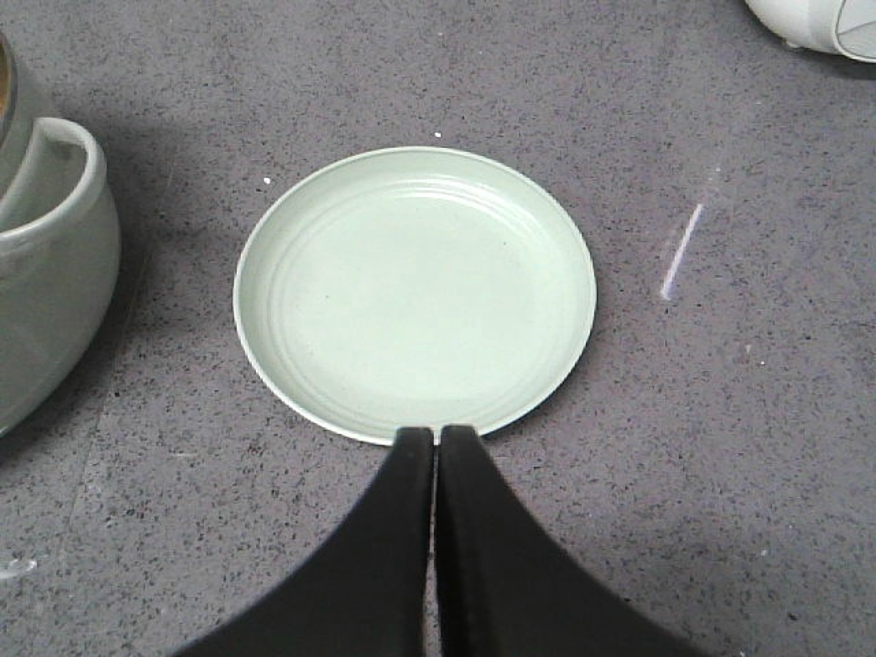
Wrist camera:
Straight-line range from the fingertips to the white plate: 10.8 inches.
